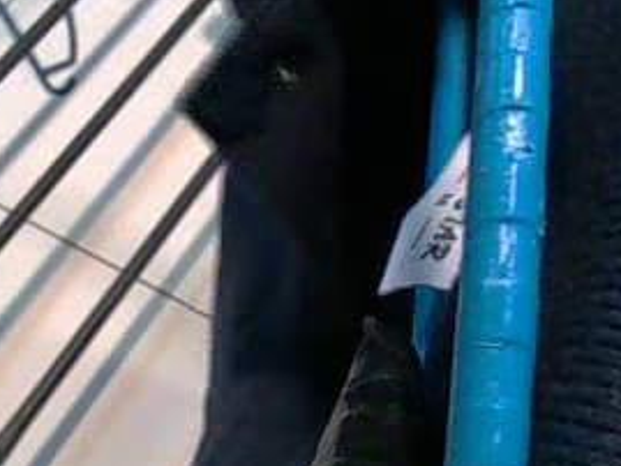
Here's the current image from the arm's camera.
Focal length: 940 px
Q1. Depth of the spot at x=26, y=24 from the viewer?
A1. approx. 0.984 m

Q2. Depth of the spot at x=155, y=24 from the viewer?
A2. approx. 1.018 m

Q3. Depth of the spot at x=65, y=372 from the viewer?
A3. approx. 0.836 m

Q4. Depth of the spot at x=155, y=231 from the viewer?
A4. approx. 0.911 m

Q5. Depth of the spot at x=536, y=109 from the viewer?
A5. approx. 0.070 m

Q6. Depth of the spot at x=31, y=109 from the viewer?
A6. approx. 0.947 m

